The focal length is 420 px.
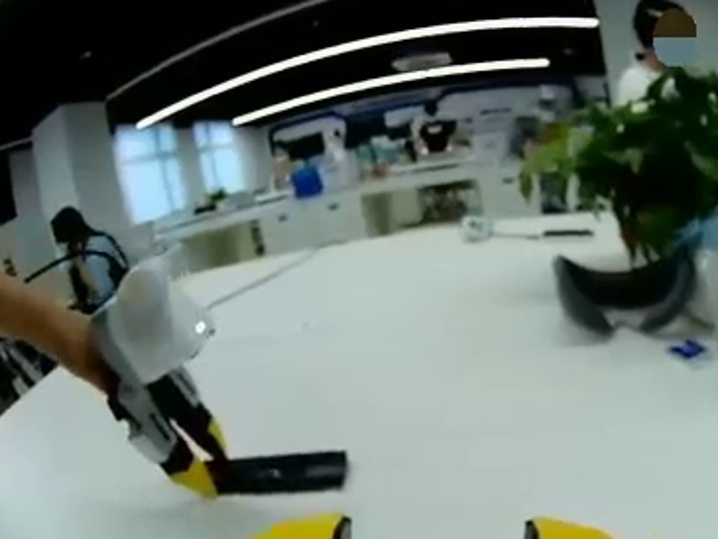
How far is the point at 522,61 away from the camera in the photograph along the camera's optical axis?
4.023 metres

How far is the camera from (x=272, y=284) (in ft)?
3.140

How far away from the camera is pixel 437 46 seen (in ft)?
14.069

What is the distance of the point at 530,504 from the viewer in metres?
0.235

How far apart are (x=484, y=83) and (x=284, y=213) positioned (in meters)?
2.910

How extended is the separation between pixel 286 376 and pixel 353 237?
2302 millimetres

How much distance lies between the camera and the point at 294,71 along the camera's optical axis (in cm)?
476.0

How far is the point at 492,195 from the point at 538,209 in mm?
309

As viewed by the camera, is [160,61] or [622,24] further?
[160,61]

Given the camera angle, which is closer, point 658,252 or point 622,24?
point 658,252

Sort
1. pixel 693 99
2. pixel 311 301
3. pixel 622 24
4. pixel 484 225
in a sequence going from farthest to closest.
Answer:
pixel 622 24, pixel 484 225, pixel 311 301, pixel 693 99

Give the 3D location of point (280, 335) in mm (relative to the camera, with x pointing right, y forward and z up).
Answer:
(-127, 649, -102)

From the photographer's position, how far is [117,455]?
0.410 meters

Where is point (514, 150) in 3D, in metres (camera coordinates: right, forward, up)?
(1.163, 2.974, 0.951)

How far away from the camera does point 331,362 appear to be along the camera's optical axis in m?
0.518

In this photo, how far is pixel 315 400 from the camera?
1.449 ft

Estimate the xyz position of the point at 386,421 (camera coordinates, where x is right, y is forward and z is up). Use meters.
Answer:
(0.024, 0.374, -0.144)

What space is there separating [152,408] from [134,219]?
457.5cm

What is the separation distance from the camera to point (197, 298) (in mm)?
1032

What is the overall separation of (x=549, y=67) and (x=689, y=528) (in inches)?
192.11

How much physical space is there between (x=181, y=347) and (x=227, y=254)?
3524 millimetres

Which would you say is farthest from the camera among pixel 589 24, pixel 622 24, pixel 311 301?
pixel 589 24

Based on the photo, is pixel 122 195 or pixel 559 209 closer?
pixel 559 209
